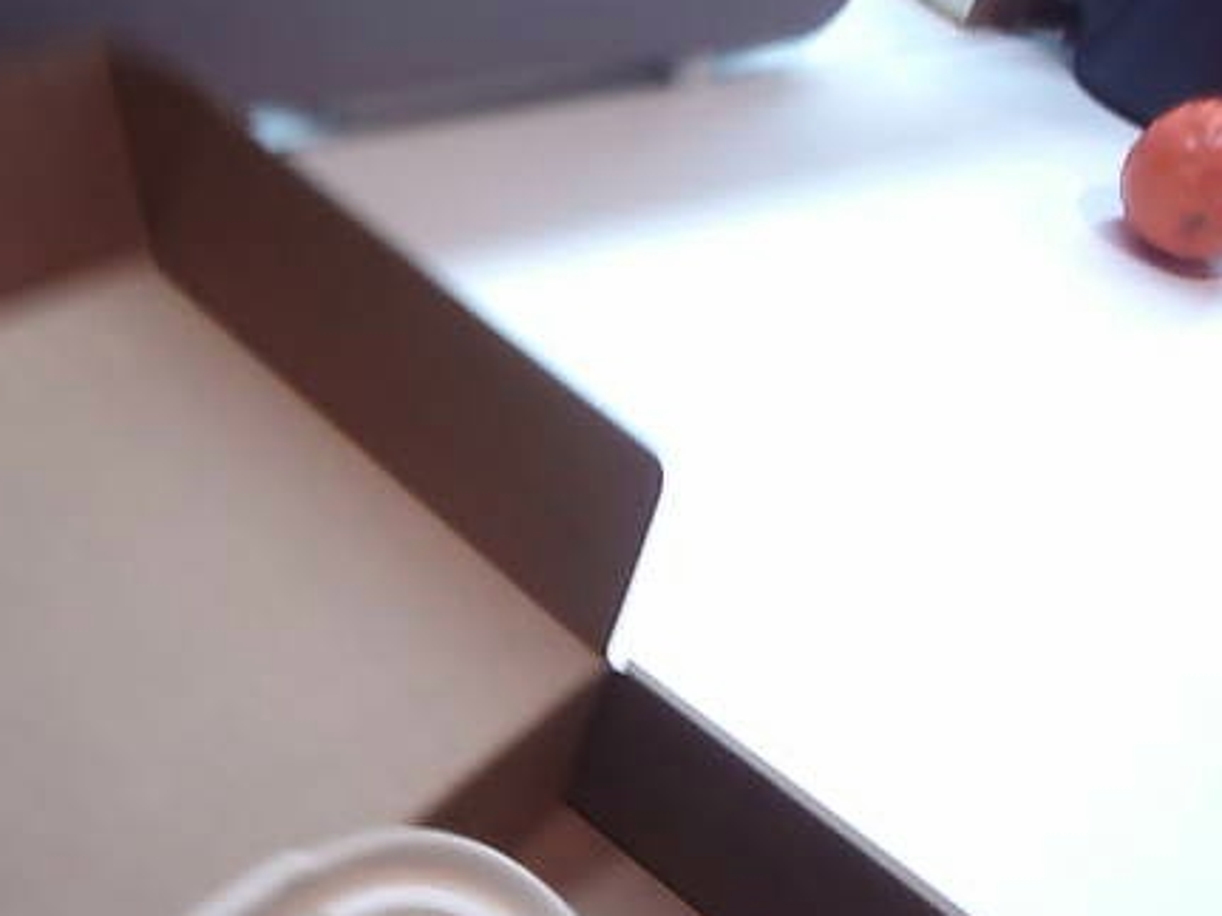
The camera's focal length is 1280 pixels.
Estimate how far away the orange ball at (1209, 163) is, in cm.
60.4
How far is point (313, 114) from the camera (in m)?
0.598
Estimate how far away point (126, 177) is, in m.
0.366
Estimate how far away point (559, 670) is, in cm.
31.7
